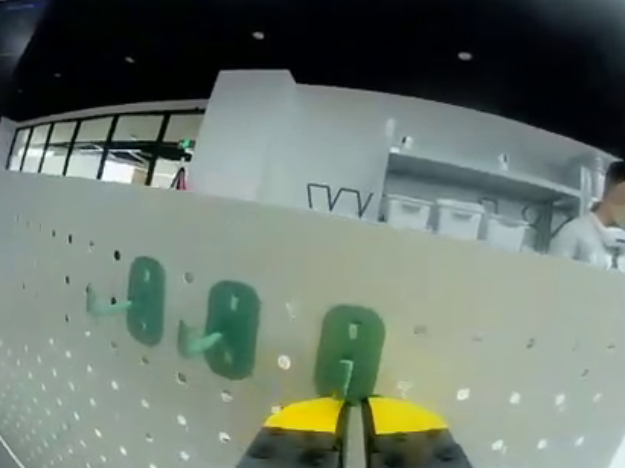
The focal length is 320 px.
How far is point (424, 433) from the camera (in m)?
0.076
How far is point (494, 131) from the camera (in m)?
2.527
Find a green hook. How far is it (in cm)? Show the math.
Position in the image: (349, 351)
Edges: (317, 347), (380, 358)
Size in the image = √((380 − 317)² + (358 − 347)²) = 64 px
Real size ≈ 2.6 cm
Depth = focal length × real size ÷ size in the image = 320 × 2.6 ÷ 64 = 13.0 cm
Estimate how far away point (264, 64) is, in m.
2.563
